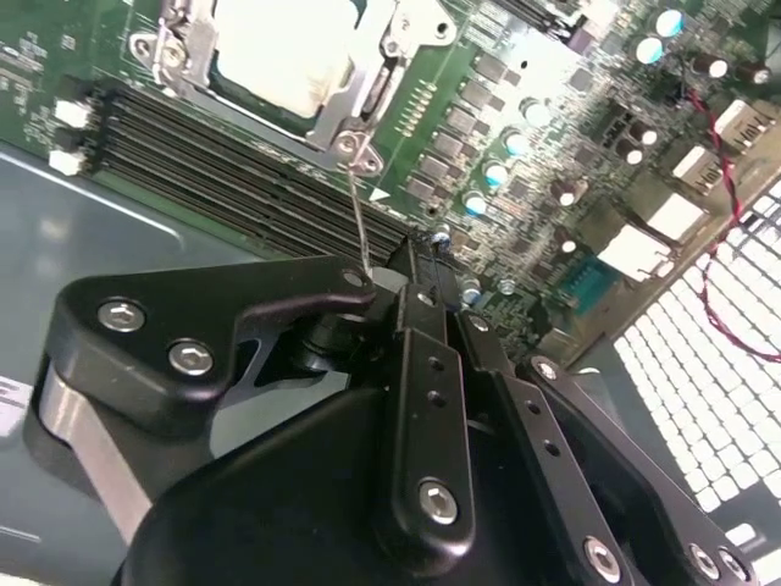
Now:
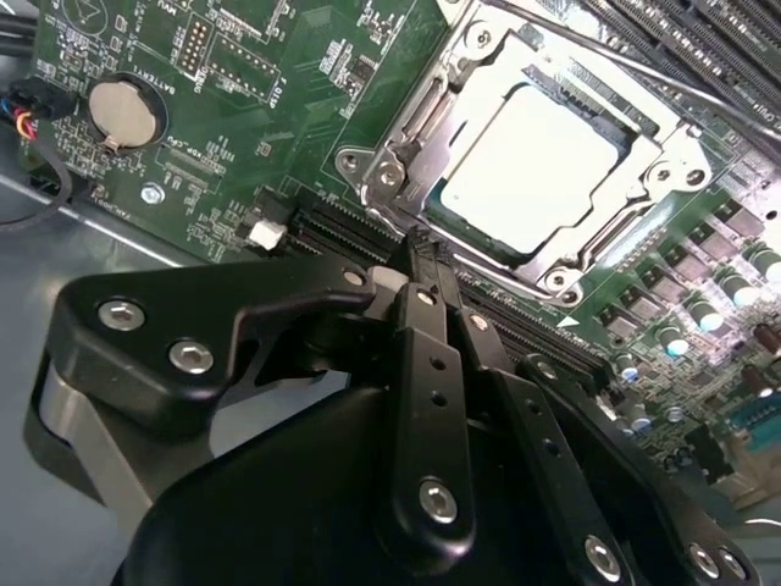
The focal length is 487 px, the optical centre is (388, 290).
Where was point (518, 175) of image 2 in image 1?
[277, 39]
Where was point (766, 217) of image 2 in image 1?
[521, 67]
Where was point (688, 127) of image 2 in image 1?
out of view
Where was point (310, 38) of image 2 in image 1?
out of view
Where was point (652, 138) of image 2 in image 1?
out of view
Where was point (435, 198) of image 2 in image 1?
[214, 70]
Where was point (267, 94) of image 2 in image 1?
out of view
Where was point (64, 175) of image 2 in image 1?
out of view
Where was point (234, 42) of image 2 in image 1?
out of view
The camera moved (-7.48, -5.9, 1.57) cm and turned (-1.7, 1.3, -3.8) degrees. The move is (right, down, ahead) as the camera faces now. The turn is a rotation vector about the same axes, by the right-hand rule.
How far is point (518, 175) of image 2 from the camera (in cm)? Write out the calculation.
In image 1: (277, 39)
Lens distortion: small
With the camera's turn undone = (277, 39) rotated by (1.7, -1.3, 3.8) degrees = (281, 12)
Disparity in x = 281 - 518 = -237 px
Pixels from centre = 281 - 388 = -107 px
Depth = (focal length × move right - pixels from centre × move ahead) / disparity = (487 × (-7.48) - (-107) × 1.57) / (-237) = (-3642.76 - (-167.99)) / (-237) = -3474.77 / (-237) = 14.7 cm
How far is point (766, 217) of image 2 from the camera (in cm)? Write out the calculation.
In image 1: (521, 67)
Lens distortion: small
With the camera's turn undone = (521, 67) rotated by (1.7, -1.3, 3.8) degrees = (526, 60)
Disparity in x = 526 - 766 = -240 px
Pixels from centre = 526 - 388 = 138 px
Depth = (focal length × move right - pixels from centre × move ahead) / disparity = (487 × (-7.48) - 138 × 1.57) / (-240) = (-3642.76 - 216.66) / (-240) = -3859.42 / (-240) = 16.1 cm
